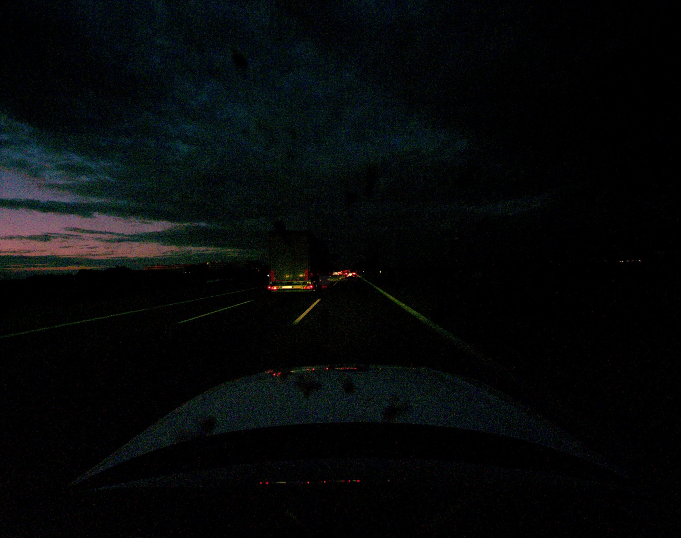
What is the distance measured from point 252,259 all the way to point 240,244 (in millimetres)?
989

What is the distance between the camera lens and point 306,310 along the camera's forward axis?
9.94 meters

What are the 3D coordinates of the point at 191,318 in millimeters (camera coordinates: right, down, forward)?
(-5260, 1717, 8714)

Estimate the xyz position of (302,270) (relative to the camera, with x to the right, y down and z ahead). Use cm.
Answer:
(-236, 20, 1407)

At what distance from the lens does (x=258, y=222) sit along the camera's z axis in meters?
13.8

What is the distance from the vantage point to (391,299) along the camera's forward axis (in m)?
13.0

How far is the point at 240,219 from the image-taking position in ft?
44.3

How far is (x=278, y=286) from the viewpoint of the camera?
15.1 m

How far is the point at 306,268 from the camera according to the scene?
45.6ft

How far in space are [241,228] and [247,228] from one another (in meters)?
0.33

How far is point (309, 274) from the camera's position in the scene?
48.0 ft

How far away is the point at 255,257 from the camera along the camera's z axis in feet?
45.7

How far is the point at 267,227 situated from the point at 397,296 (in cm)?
815

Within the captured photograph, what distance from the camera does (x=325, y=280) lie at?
2496cm

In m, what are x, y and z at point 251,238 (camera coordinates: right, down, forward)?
(-5.08, -1.54, 13.79)
